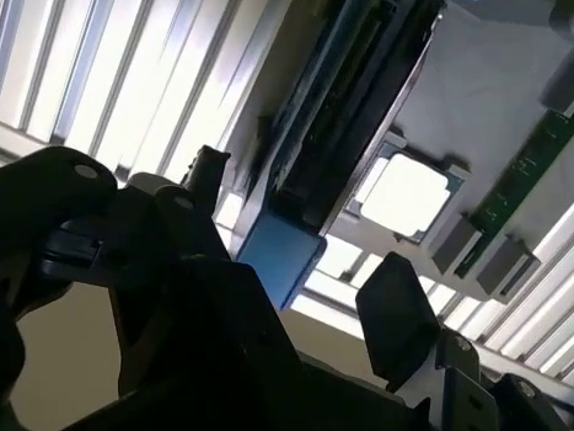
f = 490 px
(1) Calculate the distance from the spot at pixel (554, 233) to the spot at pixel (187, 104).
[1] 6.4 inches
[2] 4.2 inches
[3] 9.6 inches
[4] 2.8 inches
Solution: [3] 9.6 inches
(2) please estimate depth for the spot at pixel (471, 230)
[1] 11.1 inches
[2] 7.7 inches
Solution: [1] 11.1 inches
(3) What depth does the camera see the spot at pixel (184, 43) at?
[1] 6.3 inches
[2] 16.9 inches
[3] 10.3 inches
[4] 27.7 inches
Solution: [3] 10.3 inches
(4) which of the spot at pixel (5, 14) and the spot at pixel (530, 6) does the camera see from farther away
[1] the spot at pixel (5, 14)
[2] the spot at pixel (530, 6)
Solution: [1] the spot at pixel (5, 14)
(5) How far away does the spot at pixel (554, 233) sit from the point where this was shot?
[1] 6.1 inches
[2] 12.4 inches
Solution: [2] 12.4 inches
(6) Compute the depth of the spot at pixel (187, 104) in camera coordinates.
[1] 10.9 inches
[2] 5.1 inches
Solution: [1] 10.9 inches
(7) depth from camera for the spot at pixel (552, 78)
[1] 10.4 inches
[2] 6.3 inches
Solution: [1] 10.4 inches
